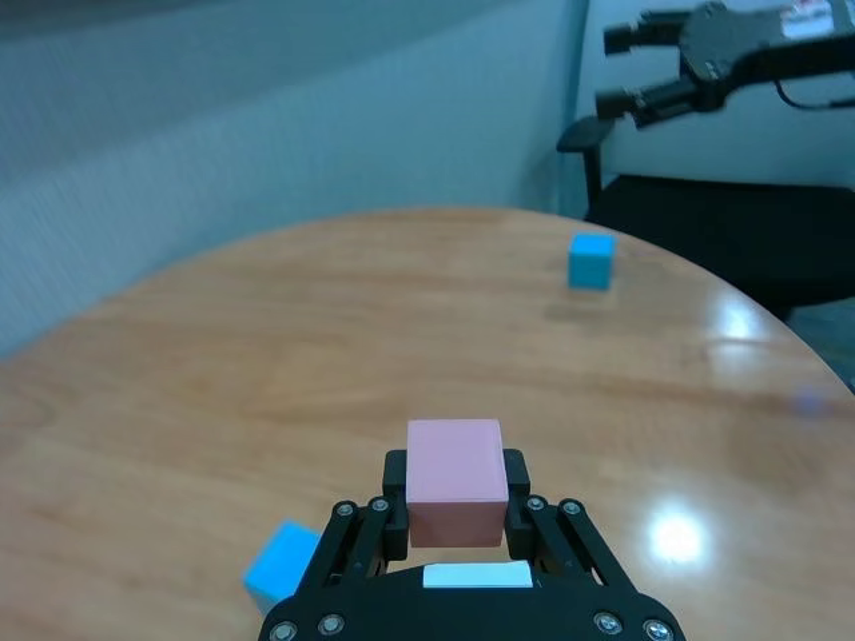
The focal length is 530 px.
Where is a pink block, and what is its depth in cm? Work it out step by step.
Pixel: (456, 460)
Endpoints: (456, 419), (456, 546)
Apparent size = 546 - 419 = 127 px
Real size ≈ 3.9 cm
Depth = focal length × real size / apparent size = 530 × 3.9 / 127 = 16.3 cm
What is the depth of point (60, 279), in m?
0.453
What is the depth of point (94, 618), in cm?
23.4
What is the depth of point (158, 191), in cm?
50.7
